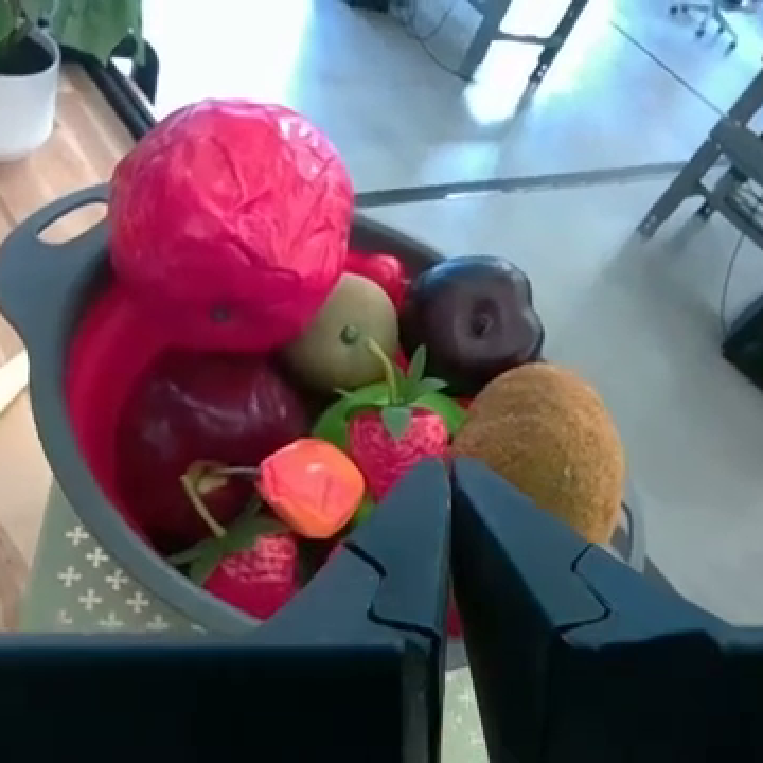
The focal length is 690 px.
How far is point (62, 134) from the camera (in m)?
0.60
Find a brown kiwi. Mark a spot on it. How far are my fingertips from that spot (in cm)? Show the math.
Where the fingertips would meet: pixel (464, 494), depth ≈ 10.9 cm
Brown kiwi: pixel (539, 431), depth ≈ 21.0 cm
Forward = object depth - fingertip depth = 21.0 - 10.9 = 10.1 cm
Right of the fingertips ≈ 3.2 cm
Down from the fingertips ≈ -0.2 cm
Total distance = sqrt(forward^2 + right^2 + down^2) = sqrt(10.1^2 + 3.2^2 + (-0.2)^2) = 10.6 cm
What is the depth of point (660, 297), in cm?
269.6
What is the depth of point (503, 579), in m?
0.07
